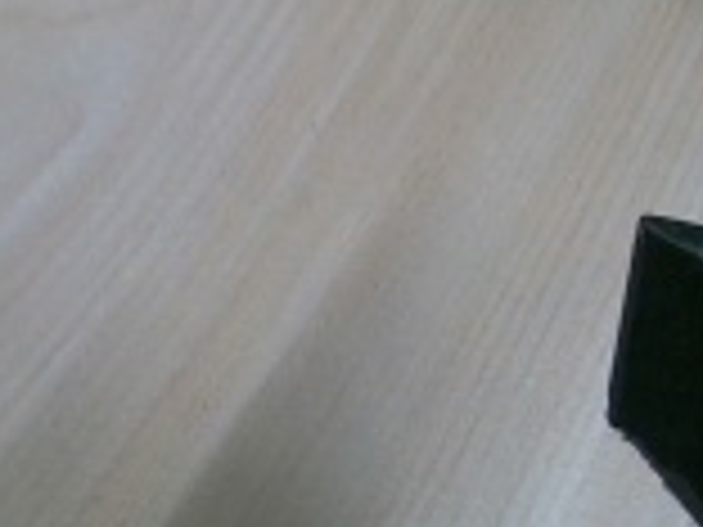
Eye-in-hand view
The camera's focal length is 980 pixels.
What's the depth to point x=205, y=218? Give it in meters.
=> 0.149 meters
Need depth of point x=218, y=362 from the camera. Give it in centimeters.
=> 14.1 centimeters
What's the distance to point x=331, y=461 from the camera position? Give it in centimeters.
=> 14.0 centimeters
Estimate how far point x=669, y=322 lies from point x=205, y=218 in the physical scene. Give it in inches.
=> 2.9 inches
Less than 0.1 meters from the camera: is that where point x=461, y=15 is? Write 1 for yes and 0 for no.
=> 0
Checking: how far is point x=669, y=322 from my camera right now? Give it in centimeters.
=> 9.6 centimeters
